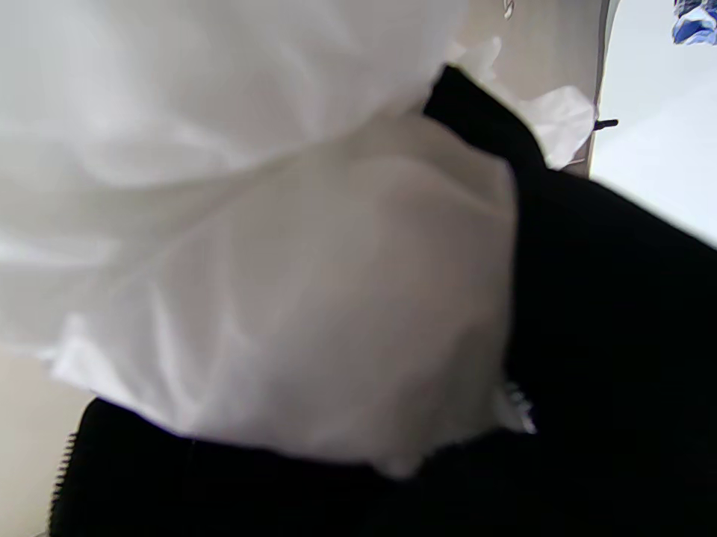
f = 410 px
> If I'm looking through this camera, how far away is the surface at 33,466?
389 millimeters or so.
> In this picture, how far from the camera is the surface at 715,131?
1023 millimeters from the camera.
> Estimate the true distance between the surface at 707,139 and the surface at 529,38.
Roughly 668 millimeters.
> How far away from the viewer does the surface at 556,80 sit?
Estimated at 777 millimeters.
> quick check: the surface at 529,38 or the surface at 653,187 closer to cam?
That would be the surface at 529,38.
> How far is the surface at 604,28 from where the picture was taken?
That's 844 millimeters.
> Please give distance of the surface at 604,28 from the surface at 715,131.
It's about 437 millimeters.
